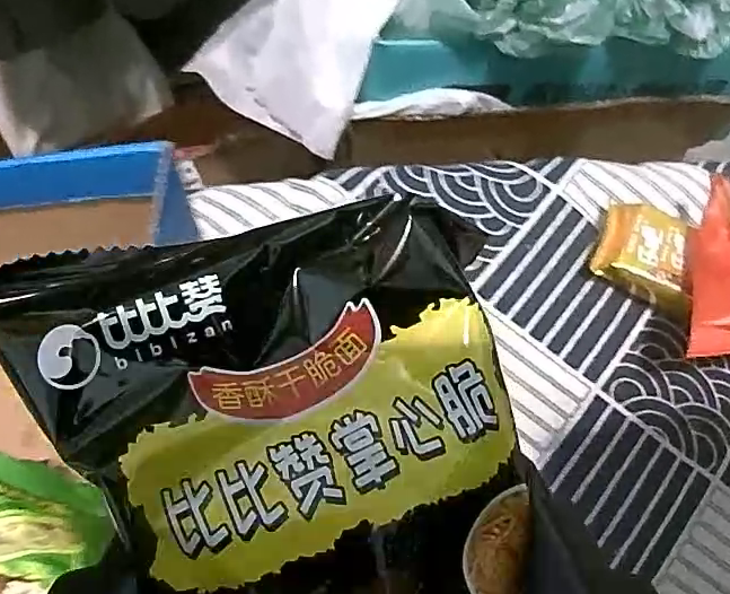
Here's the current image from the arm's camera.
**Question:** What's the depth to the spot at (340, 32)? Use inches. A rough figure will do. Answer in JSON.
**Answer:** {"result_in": 17}

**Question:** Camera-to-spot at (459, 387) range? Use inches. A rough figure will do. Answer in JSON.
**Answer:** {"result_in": 4}

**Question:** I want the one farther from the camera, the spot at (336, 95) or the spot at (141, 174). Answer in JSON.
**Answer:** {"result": "spot at (336, 95)"}

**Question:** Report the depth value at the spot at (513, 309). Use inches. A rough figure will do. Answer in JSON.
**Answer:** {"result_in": 13}

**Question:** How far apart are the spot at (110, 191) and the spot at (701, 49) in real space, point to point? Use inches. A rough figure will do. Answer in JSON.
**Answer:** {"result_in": 15}

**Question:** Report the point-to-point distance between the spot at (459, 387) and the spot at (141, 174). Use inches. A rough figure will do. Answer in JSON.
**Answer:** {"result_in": 7}

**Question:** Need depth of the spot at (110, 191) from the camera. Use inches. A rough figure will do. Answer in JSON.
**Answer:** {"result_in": 10}

